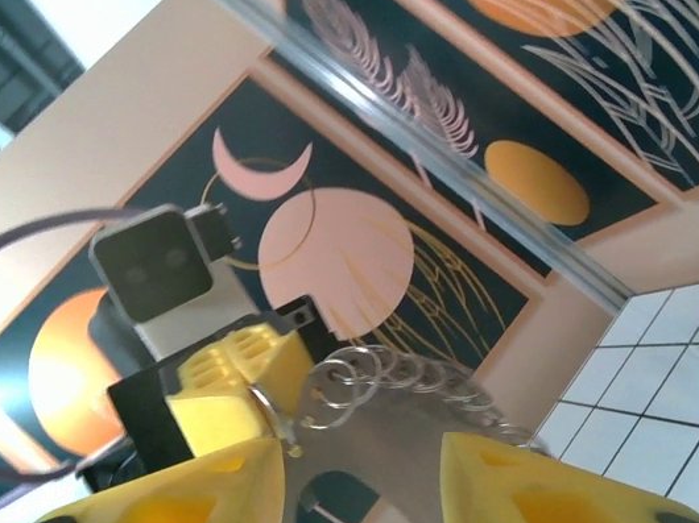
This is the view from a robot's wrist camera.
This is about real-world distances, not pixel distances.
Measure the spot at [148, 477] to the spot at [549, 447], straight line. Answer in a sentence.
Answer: The straight-line distance between the spot at [148, 477] and the spot at [549, 447] is 71.9 centimeters.
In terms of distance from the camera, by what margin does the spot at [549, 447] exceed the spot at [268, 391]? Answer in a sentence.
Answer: Along the viewing axis, the spot at [549, 447] lies beyond the spot at [268, 391] by 52.8 centimeters.
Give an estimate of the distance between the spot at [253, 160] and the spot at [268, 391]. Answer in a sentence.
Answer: In the real scene, the spot at [253, 160] and the spot at [268, 391] are separated by 75.1 centimeters, point to point.
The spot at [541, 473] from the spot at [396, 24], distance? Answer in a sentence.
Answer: Measured point to point, the spot at [541, 473] and the spot at [396, 24] are 71.6 centimeters apart.
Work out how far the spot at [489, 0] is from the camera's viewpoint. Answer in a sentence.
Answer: The image puts the spot at [489, 0] at a depth of 55.6 centimeters.
